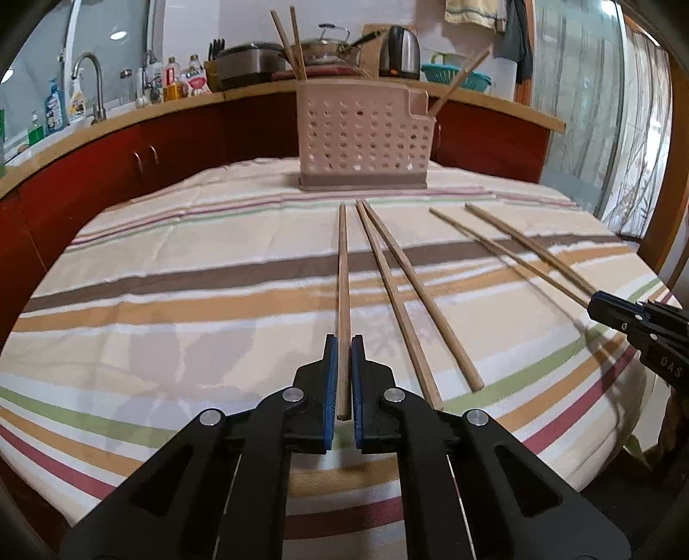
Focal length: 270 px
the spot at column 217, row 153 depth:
82.7 cm.
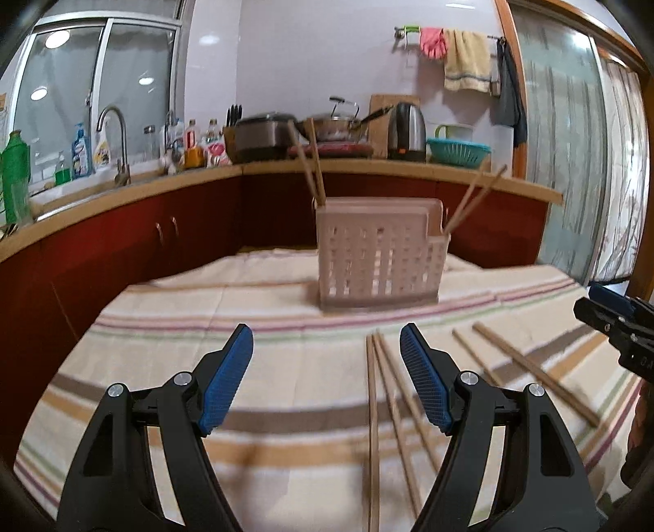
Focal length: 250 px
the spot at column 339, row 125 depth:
89.6 cm.
